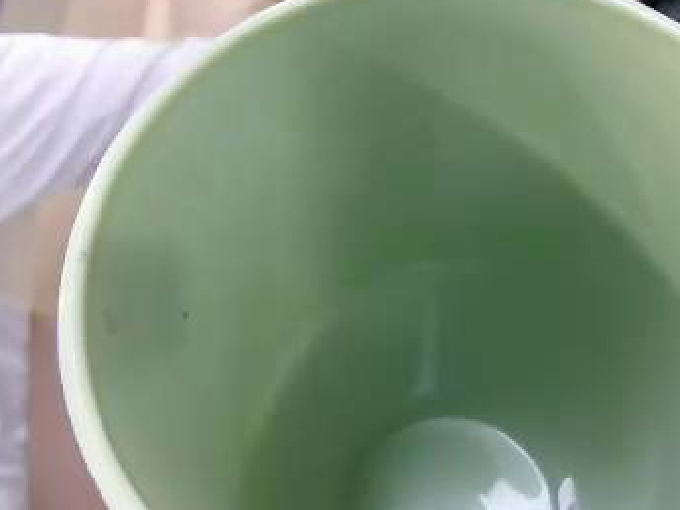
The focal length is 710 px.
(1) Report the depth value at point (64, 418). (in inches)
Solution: Roughly 20.9 inches.
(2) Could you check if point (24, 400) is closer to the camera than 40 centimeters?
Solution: No.
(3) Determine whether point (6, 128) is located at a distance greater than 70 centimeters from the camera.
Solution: No.
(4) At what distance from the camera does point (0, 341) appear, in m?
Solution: Roughly 0.544 meters.
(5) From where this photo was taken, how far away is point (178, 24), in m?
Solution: Roughly 0.699 meters.
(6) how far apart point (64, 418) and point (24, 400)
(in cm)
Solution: Roughly 4.5 centimeters.
